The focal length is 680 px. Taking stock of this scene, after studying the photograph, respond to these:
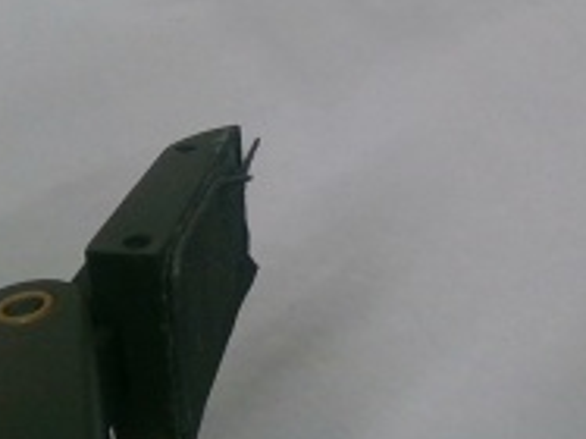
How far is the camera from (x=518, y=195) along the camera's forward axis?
0.567 feet

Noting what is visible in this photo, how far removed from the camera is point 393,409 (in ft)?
0.46

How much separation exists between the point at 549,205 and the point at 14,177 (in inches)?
5.07

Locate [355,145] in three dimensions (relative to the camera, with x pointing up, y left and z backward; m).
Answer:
(0.019, -0.016, -0.172)

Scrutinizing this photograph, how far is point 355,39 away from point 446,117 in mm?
35

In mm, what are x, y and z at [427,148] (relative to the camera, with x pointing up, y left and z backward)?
(18, -35, -175)

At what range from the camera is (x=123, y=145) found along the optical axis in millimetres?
161

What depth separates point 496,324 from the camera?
0.15 metres

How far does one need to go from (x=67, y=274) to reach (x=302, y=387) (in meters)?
0.05

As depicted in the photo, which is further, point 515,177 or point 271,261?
point 515,177

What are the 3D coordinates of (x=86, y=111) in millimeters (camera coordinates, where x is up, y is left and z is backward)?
(26, 48, -164)

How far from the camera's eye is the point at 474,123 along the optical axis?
18.2 centimetres

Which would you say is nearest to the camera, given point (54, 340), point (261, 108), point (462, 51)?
point (54, 340)

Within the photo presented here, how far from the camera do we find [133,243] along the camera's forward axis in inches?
2.94

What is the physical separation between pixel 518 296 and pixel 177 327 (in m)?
0.11

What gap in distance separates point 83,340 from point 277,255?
0.287 feet

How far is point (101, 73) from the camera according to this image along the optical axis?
0.17 metres

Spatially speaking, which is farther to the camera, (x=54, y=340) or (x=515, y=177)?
(x=515, y=177)

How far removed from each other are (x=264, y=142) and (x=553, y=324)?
81 millimetres

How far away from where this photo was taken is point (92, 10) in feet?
0.59

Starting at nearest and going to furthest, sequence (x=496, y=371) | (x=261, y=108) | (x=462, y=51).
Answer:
(x=496, y=371) < (x=261, y=108) < (x=462, y=51)

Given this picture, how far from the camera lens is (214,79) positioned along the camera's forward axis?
0.17m

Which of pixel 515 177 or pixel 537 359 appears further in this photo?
pixel 515 177
